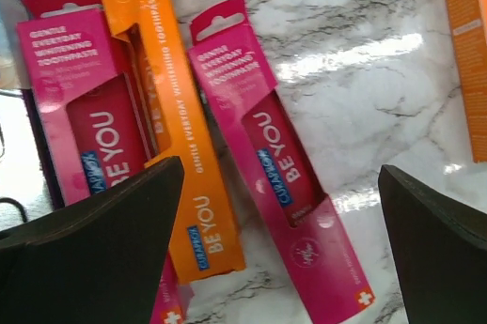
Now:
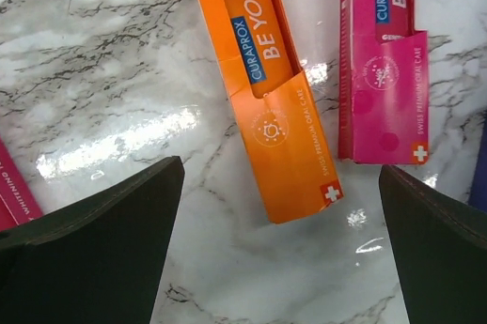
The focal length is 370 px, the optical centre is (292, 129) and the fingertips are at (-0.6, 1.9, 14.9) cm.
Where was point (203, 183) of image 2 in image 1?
[428, 134]
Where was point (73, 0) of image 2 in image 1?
out of view
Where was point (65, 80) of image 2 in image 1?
[327, 34]
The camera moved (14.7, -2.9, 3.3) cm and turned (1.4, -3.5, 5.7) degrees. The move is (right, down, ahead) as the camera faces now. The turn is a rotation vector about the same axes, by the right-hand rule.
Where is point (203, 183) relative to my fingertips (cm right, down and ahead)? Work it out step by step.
Match in image 1: (428, 134)
Lens distortion: small
Corrected for the turn = (428, 134) rotated by (-1.4, 3.5, -5.7) degrees = (455, 128)
Parallax in x = 455 - 203 = 252 px
Pixels from centre = 455 - 292 = 163 px
Depth = (focal length * move right - pixels from centre * move ahead) / parallax = (370 * 14.7 - 163 * 3.3) / 252 = (5439 - 537.9) / 252 = 4901.1 / 252 = 19.4 cm
Right of the camera = (x - centre x) * depth / focal length = (203 - 292) * 19.4 / 370 = -4.7 cm
Down from the camera = (y - centre y) * depth / focal length = (183 - 129) * 19.4 / 370 = 2.8 cm
Offset = (right, down, depth) - fingertips = (-4.7, 2.8, 19.4) - (-0.6, 1.9, 14.9) = (-4.1, 0.9, 4.5) cm
Between the fingers? no
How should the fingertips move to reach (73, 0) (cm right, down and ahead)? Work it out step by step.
Match in image 1: out of view, so can't triangulate
Depth by eye ≈ 19.2 cm
Right of the camera ≈ -11.6 cm
Down from the camera ≈ -6.8 cm
Offset = (right, down, depth) - fingertips = (-11.6, -6.8, 19.2) - (-0.6, 1.9, 14.9) = (-11.0, -8.7, 4.3) cm
Between the fingers? no
